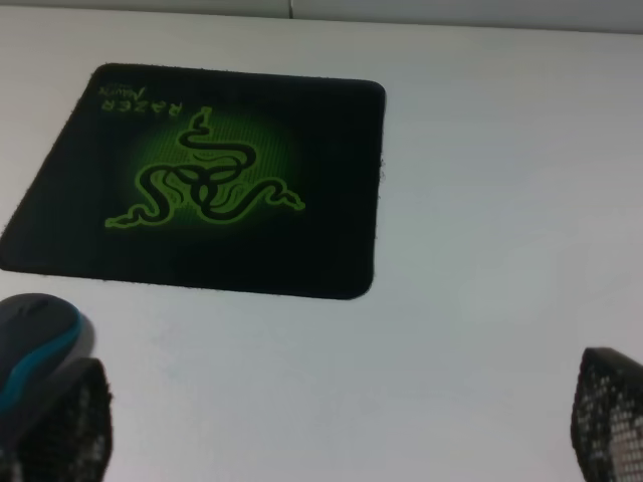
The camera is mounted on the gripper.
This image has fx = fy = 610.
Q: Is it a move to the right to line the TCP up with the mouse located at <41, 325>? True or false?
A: False.
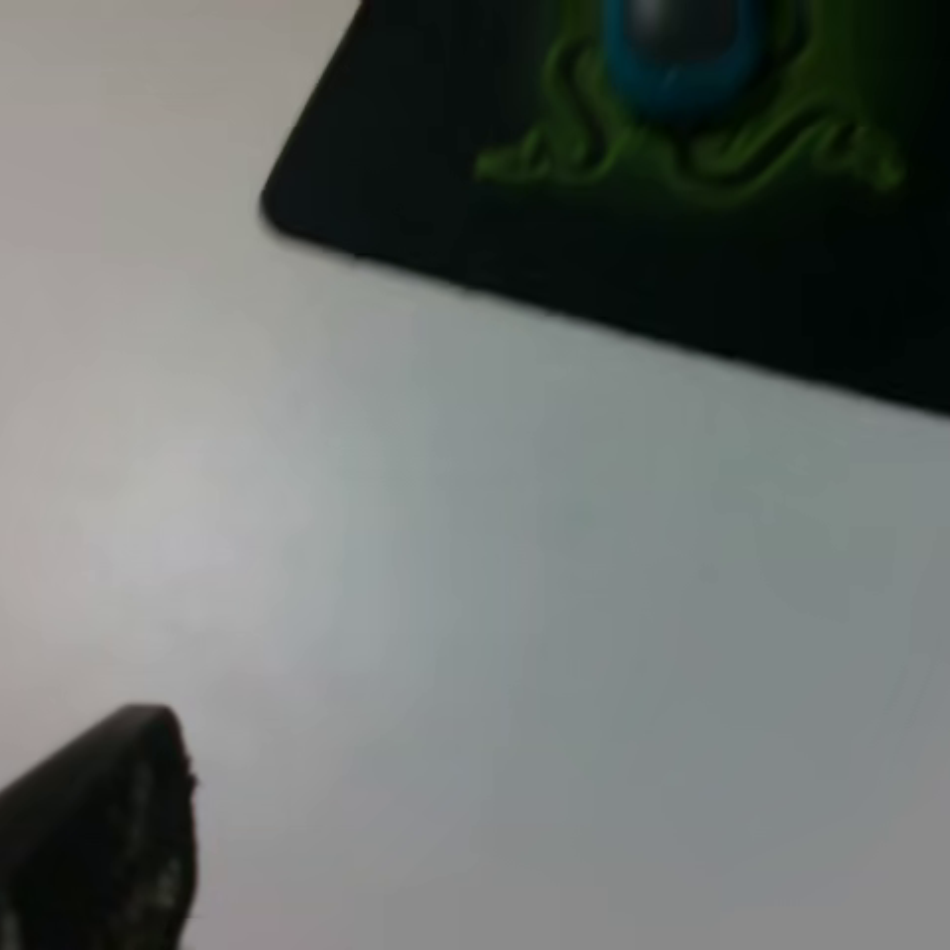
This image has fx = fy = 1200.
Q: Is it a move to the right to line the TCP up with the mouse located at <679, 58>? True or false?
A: True.
